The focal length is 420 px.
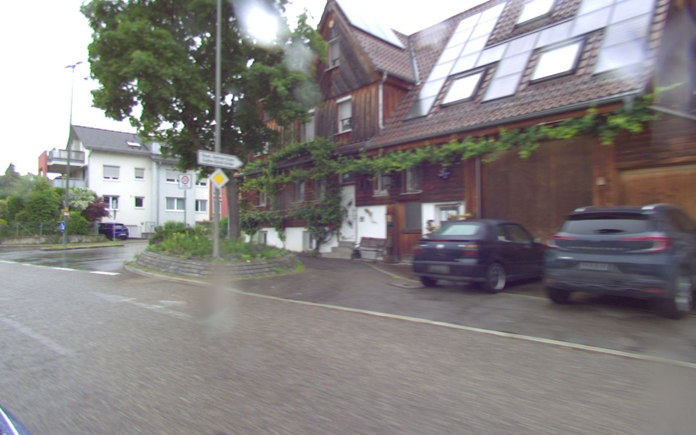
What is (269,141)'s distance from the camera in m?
15.4

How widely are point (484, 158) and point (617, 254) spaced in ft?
21.7

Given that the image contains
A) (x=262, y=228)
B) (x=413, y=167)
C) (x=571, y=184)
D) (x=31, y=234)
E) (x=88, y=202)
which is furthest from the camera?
(x=88, y=202)

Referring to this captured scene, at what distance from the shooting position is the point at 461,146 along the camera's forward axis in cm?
1164

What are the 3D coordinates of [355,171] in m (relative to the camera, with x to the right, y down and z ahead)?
(0.28, -1.56, 15.02)

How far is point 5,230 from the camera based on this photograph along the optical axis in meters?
31.1

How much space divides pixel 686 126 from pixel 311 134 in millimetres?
12872

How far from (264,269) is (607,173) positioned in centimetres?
837

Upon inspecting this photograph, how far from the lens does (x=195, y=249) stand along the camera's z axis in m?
12.9

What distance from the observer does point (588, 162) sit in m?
10.1

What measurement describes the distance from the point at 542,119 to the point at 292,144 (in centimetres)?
1121

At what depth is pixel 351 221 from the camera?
16.1 metres

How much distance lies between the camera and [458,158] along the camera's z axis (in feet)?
40.3

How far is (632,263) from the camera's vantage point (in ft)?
18.6

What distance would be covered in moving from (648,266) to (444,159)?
720 centimetres

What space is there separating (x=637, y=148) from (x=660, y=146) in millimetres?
423

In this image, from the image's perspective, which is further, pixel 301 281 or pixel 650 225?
pixel 301 281

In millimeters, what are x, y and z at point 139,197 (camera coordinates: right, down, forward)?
(-20696, -1934, 42214)

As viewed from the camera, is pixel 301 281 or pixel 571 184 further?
pixel 571 184

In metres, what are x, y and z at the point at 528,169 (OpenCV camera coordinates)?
(4.76, -1.22, 11.18)

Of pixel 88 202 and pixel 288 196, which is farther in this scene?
pixel 88 202

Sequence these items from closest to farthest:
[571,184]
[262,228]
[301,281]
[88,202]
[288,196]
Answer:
[301,281]
[571,184]
[288,196]
[262,228]
[88,202]

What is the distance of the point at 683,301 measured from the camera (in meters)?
5.43
